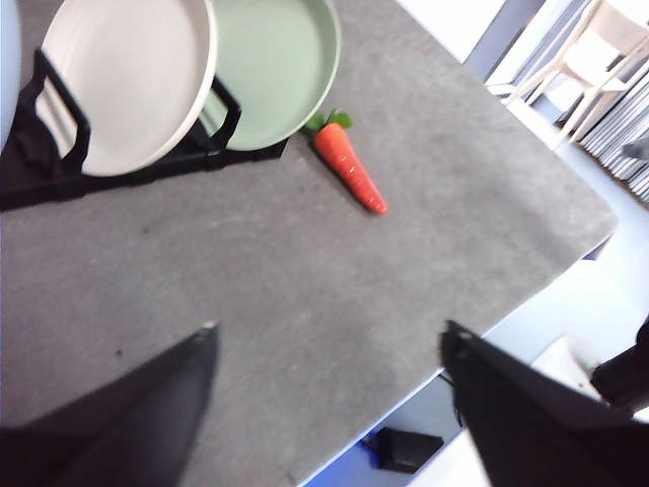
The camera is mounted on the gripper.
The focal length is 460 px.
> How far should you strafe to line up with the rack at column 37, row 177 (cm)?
25.3 cm left
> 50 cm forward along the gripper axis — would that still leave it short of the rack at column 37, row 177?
nope
